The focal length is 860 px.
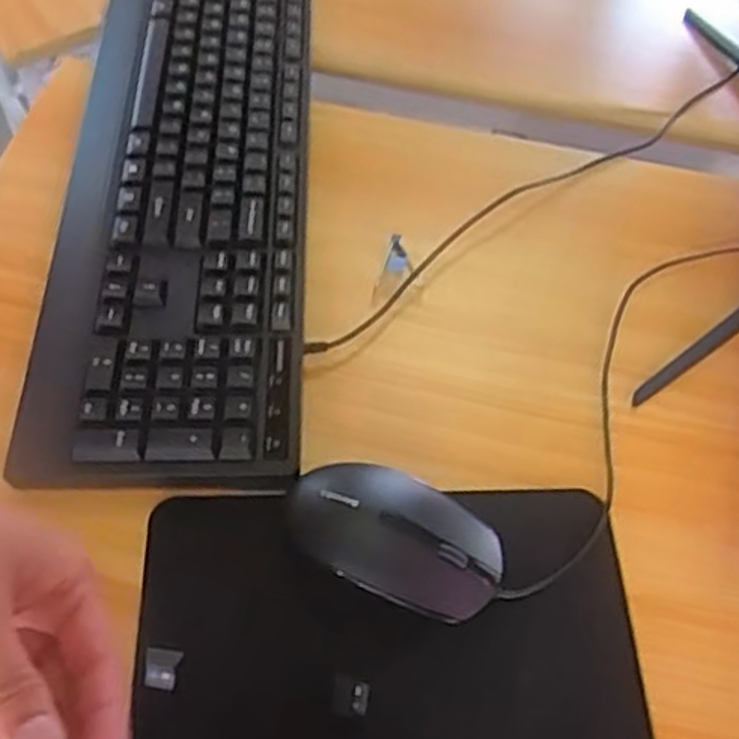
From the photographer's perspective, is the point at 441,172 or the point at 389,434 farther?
the point at 441,172

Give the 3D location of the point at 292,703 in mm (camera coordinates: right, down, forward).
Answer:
(-35, 152, 389)

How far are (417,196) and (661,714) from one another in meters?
0.331

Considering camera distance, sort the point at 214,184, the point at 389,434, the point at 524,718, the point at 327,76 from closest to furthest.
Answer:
the point at 524,718
the point at 389,434
the point at 214,184
the point at 327,76

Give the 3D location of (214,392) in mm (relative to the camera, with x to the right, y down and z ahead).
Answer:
(-83, 12, 459)

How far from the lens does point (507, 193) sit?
0.565 metres

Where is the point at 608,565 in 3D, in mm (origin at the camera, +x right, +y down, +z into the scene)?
(122, 99, 440)

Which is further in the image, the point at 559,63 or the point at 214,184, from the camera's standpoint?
the point at 559,63

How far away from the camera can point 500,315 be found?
0.522 meters

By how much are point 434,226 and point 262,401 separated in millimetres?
170

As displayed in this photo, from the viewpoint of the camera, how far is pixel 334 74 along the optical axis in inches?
25.79

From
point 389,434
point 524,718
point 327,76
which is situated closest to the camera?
point 524,718

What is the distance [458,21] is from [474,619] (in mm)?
467

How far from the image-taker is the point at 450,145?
0.589 m

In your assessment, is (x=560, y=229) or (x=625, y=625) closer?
(x=625, y=625)

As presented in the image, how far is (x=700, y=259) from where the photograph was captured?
544mm

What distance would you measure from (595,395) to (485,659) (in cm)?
16.5

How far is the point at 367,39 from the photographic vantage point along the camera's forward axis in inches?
26.02

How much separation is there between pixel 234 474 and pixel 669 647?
23.1cm

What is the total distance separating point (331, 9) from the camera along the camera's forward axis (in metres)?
0.667

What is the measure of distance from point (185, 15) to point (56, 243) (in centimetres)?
20.5

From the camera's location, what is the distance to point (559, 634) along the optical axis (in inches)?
16.51

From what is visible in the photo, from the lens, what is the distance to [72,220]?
0.538 meters
